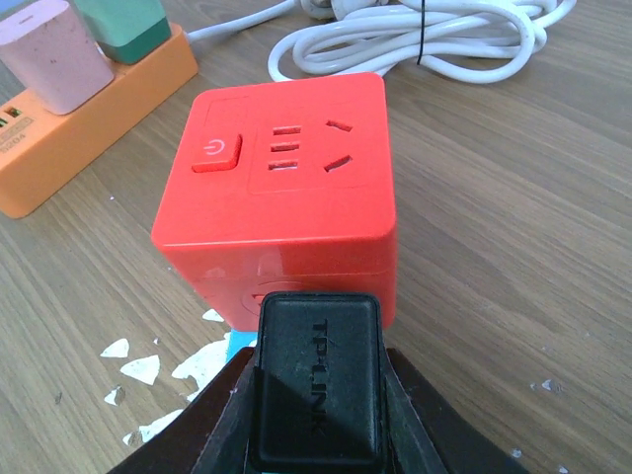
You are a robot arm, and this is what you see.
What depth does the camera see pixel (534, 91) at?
23.5 cm

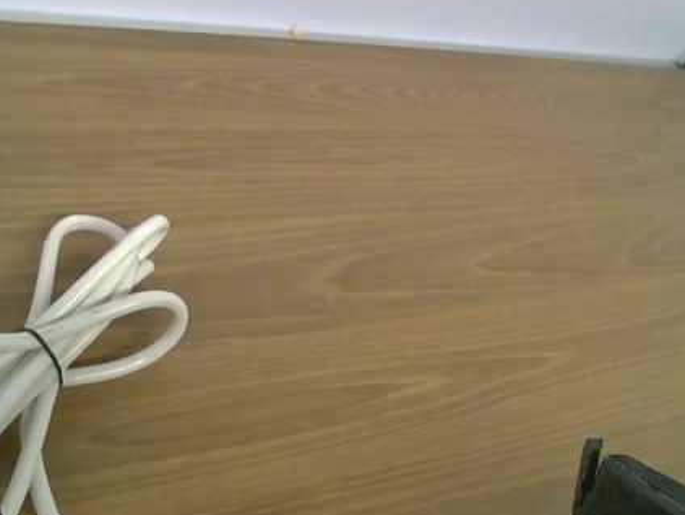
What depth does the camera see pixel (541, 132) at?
55.7 cm

